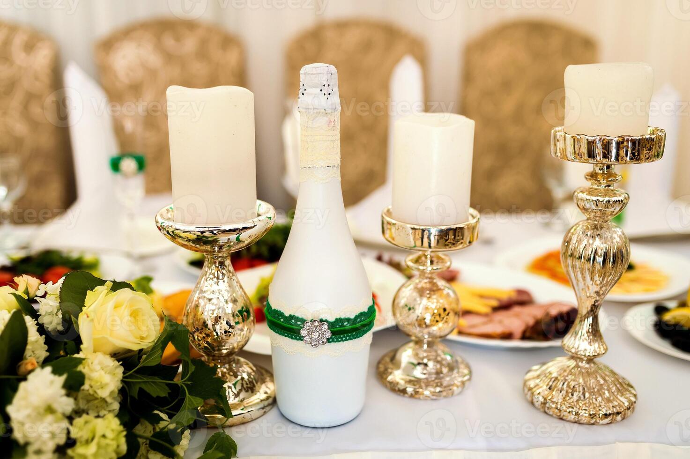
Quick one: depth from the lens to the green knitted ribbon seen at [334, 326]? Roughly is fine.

about 77 cm

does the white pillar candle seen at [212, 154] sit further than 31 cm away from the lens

yes

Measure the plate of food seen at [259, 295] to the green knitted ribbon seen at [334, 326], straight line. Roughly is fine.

about 23 cm

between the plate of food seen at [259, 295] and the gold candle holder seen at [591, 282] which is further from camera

the plate of food

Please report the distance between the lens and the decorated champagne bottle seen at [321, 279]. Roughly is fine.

about 77 cm

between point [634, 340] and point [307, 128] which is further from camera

point [634, 340]

